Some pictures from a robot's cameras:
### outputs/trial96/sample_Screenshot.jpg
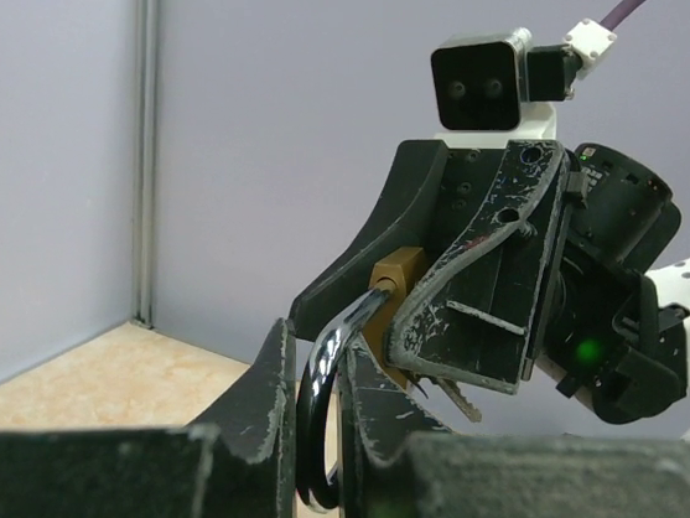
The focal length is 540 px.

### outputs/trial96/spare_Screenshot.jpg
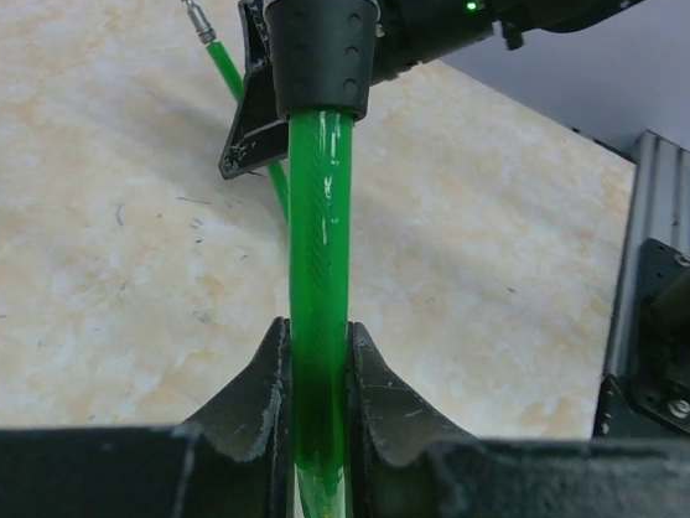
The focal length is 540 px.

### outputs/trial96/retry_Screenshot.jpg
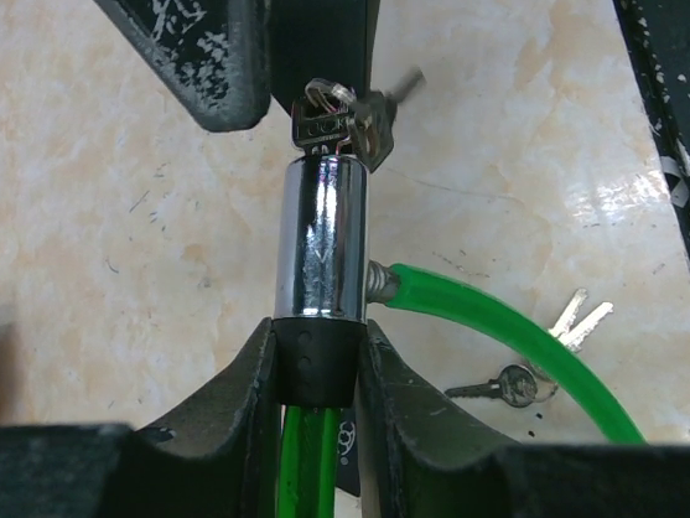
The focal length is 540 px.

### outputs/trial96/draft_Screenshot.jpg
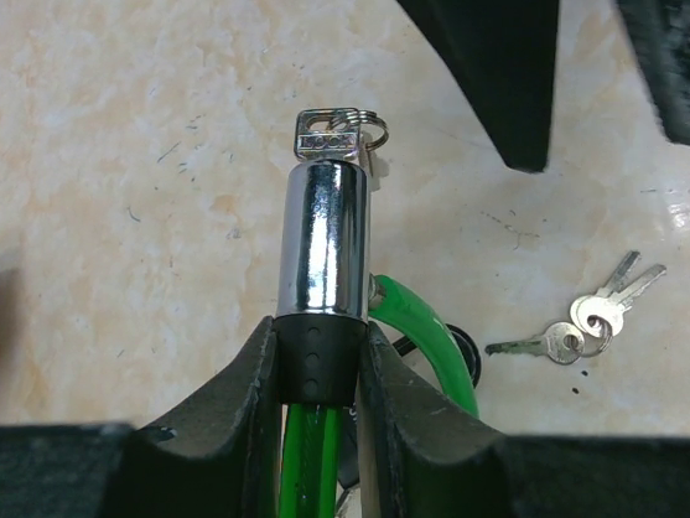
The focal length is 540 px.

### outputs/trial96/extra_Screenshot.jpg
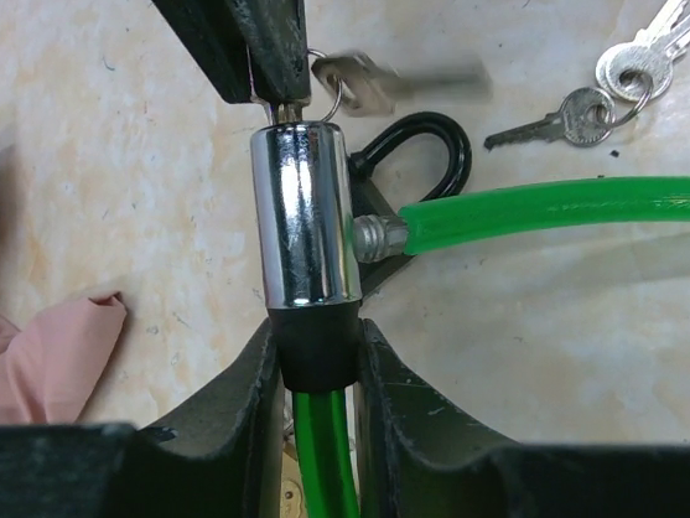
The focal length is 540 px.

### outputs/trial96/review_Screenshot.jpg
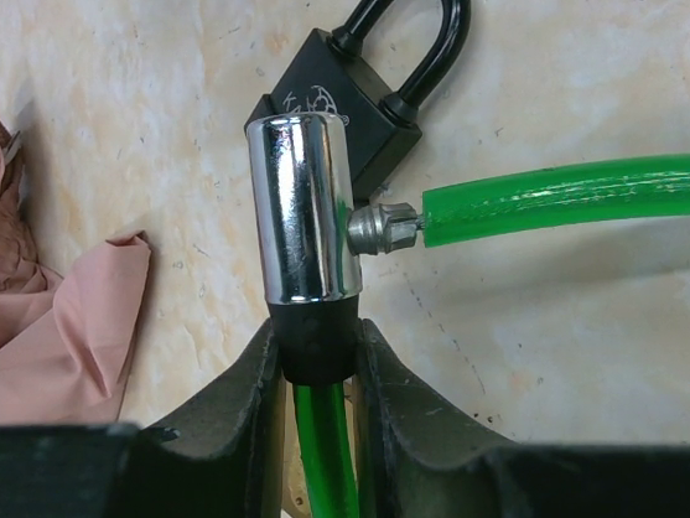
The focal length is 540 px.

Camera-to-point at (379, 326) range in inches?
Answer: 7.9 inches
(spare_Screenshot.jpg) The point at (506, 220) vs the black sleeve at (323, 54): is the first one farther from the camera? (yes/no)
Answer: yes
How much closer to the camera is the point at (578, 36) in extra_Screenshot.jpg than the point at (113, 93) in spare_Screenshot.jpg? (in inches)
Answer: 10.2 inches
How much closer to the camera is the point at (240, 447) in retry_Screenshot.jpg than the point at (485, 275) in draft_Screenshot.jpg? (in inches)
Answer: 8.0 inches
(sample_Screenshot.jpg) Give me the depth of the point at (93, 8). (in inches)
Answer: 29.5 inches
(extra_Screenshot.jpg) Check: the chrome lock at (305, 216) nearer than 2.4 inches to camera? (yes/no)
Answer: no
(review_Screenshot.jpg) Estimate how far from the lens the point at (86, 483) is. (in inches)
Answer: 1.3 inches
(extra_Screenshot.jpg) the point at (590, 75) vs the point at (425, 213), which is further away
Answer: the point at (590, 75)
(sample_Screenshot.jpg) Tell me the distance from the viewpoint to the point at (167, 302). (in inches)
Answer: 38.0 inches
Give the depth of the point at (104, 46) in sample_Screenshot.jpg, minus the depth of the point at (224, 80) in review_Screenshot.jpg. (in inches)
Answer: 20.9 inches
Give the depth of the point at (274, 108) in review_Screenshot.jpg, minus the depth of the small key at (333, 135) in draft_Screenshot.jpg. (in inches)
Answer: 2.2 inches
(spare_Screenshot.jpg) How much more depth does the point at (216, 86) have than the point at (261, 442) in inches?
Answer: 16.7 inches
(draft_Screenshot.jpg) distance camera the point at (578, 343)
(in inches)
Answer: 9.6 inches
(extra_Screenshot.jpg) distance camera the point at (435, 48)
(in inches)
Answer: 8.7 inches
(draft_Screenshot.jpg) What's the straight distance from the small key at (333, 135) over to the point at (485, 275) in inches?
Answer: 6.3 inches
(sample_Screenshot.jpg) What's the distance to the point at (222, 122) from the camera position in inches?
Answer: 32.8 inches
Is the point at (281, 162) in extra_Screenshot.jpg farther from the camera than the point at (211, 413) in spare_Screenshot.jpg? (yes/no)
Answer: yes
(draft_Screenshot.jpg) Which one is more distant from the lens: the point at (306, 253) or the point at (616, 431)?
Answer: the point at (616, 431)
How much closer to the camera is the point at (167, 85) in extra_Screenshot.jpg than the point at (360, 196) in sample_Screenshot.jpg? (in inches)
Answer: 18.2 inches
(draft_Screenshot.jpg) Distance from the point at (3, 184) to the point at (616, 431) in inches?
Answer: 20.7 inches
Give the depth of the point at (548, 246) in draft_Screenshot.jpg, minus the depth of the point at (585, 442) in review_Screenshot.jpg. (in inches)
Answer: 4.3 inches
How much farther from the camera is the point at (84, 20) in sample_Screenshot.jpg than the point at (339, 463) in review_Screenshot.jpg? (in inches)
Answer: 24.6 inches
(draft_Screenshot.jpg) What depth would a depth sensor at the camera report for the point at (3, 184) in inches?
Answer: 19.2 inches
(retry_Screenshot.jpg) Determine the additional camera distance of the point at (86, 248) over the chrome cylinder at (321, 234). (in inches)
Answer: 12.0 inches
